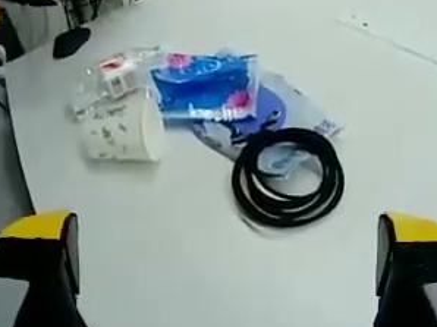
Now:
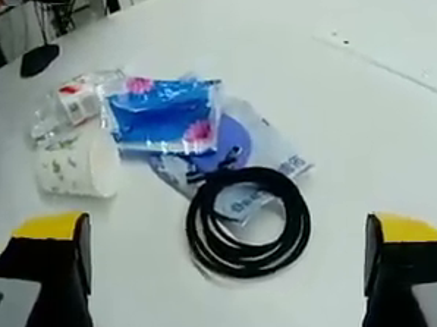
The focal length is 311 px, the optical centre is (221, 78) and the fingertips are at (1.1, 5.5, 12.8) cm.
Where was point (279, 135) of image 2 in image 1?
[310, 103]
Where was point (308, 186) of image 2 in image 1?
[340, 147]
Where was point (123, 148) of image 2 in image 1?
[167, 117]
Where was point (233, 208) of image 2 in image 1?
[275, 166]
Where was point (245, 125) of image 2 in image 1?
[280, 95]
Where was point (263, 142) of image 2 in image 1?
[296, 109]
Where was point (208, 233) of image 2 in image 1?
[253, 188]
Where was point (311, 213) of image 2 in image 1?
[343, 170]
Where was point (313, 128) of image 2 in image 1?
[341, 98]
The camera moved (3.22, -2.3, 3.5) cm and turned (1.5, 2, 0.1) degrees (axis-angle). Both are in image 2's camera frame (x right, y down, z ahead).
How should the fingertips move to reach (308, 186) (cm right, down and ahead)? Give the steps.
Match in image 1: (340, 147)
Lens distortion: too large to triangulate
Depth ≈ 29.0 cm
Right of the camera ≈ 8.8 cm
Down from the camera ≈ 10.9 cm
Offset = (right, down, depth) − fingertips = (8.8, 10.9, 29.0) − (1.1, 5.5, 12.8) = (7.7, 5.4, 16.2) cm
If I closed now, would that point be between the fingertips? no
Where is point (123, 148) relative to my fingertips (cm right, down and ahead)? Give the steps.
Match in image 1: (167, 117)
Lens distortion: too large to triangulate
Depth ≈ 33.9 cm
Right of the camera ≈ -11.2 cm
Down from the camera ≈ 8.1 cm
Offset = (right, down, depth) − fingertips = (-11.2, 8.1, 33.9) − (1.1, 5.5, 12.8) = (-12.3, 2.6, 21.1) cm
If I closed now, would that point be between the fingertips? no
